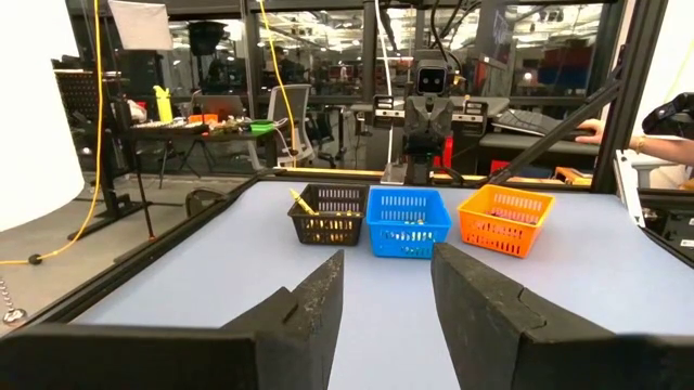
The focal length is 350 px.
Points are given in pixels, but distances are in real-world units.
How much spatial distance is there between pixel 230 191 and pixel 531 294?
682 mm

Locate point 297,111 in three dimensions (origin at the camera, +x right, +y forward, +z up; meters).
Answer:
(-0.398, 2.658, 0.663)

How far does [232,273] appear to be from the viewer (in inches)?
17.69

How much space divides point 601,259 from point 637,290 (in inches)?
3.01

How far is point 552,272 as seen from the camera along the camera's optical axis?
0.452 meters

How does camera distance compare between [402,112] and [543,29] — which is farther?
[543,29]

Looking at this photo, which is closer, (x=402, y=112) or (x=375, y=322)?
(x=375, y=322)

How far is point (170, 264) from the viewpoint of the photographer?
469 mm

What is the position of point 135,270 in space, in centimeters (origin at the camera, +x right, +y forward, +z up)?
(-27.6, 44.7, -9.2)

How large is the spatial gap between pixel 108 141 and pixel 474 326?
2788 mm

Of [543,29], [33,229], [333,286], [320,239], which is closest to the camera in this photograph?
[333,286]

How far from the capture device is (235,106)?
7.628 ft

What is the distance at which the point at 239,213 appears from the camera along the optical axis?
633 millimetres

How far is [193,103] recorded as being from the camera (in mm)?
2385

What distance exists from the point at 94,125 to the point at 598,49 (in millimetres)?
3969

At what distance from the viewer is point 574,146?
942 millimetres

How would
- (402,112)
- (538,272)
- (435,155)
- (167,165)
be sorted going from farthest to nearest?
(167,165) > (435,155) > (402,112) > (538,272)

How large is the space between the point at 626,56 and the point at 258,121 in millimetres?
2005

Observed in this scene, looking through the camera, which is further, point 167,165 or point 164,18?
point 167,165

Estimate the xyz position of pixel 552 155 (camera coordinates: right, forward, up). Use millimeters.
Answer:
(554, 956, 118)

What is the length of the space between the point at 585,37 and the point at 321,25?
242.5 cm

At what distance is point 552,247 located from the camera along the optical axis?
0.516 m

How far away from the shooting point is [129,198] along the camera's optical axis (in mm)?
2913
